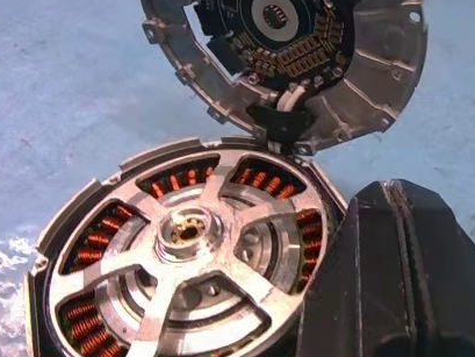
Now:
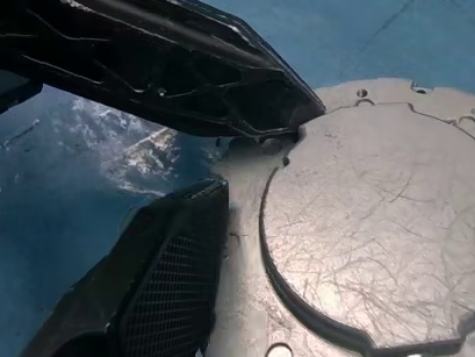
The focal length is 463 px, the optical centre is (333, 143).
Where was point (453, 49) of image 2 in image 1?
hidden
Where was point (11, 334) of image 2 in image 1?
out of view
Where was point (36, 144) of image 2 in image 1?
out of view
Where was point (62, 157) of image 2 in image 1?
out of view
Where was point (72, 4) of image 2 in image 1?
out of view
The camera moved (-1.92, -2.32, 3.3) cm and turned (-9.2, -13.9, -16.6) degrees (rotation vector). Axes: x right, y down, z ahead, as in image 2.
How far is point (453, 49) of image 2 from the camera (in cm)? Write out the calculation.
Same point in image 1: hidden, so can't triangulate
Depth ≈ 19.4 cm
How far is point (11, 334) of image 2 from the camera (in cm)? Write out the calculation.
Same point in image 1: out of view, so can't triangulate
Depth ≈ 12.5 cm
